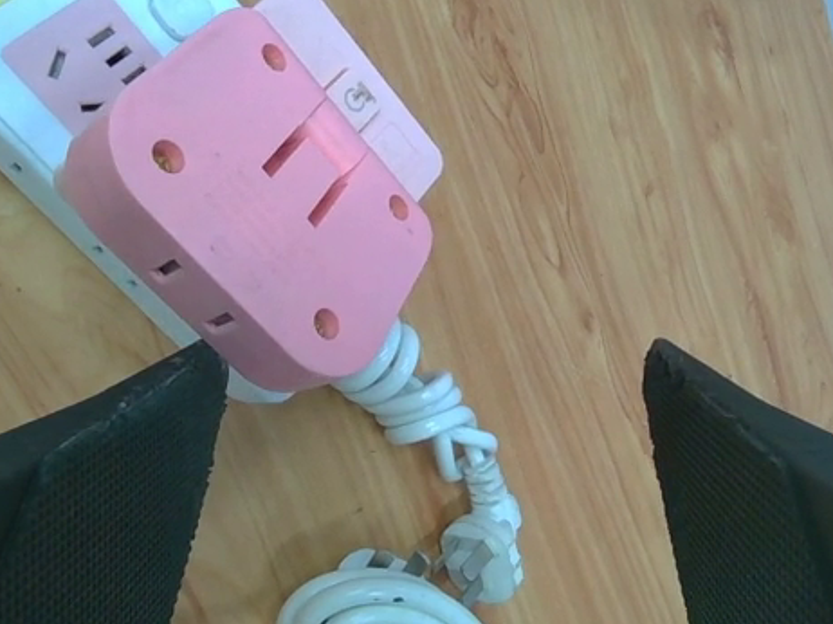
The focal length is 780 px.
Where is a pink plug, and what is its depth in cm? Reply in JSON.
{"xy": [224, 179], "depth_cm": 13.5}
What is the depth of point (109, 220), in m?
0.13
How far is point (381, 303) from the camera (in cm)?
15.6
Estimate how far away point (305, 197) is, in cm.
14.8
